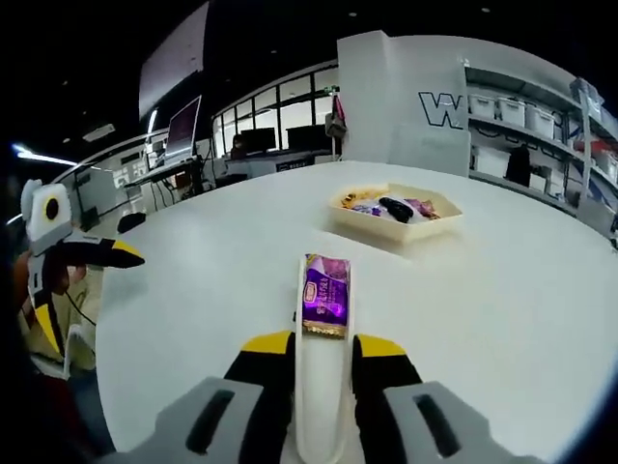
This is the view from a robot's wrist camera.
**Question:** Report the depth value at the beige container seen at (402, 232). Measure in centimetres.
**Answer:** 20.9 cm.

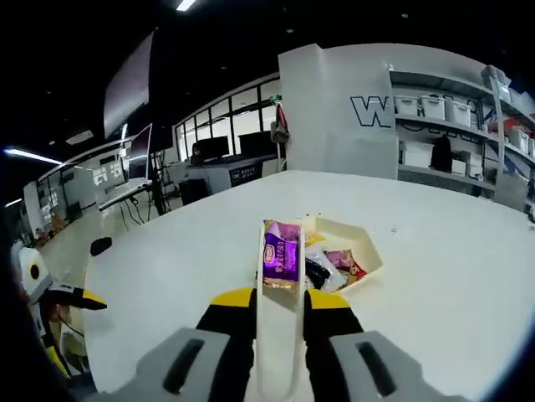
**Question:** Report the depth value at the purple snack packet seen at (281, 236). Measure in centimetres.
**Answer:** 15.0 cm.

